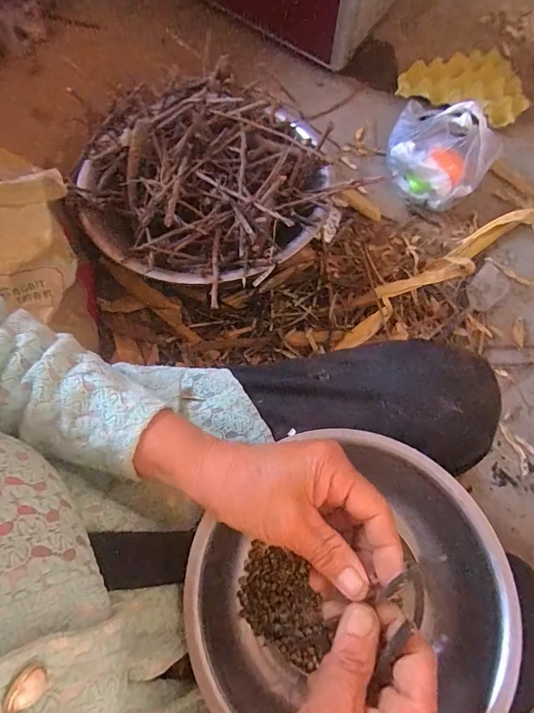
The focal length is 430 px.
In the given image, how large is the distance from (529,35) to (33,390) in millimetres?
1196

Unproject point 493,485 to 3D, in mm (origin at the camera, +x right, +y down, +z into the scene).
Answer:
(379, 216, 719)

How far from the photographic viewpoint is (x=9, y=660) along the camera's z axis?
0.166 metres

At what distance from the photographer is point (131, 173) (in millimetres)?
695

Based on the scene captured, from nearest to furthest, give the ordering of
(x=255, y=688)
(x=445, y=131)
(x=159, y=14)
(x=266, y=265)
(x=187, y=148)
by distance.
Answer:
(x=255, y=688) < (x=266, y=265) < (x=187, y=148) < (x=445, y=131) < (x=159, y=14)

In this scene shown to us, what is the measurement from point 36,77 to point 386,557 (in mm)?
1026

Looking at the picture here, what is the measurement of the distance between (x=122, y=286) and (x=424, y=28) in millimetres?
876

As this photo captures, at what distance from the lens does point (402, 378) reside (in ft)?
1.042

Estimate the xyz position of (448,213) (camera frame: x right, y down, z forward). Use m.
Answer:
(0.357, -0.280, 0.845)

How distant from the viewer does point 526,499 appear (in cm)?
71.1

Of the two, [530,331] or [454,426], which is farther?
[530,331]

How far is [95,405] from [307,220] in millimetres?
484

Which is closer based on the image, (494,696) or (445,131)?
(494,696)

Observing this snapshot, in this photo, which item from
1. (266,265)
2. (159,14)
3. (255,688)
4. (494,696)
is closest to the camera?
(494,696)

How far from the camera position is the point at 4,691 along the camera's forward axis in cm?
16.5

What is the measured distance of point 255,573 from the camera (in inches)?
13.04

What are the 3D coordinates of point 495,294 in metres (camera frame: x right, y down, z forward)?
(0.418, -0.114, 0.786)

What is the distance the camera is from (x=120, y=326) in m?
0.776

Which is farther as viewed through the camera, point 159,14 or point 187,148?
point 159,14

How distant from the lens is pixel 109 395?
0.273 metres

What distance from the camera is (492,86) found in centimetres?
89.9

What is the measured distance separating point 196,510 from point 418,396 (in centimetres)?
18.2

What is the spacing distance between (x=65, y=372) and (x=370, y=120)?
0.831 m
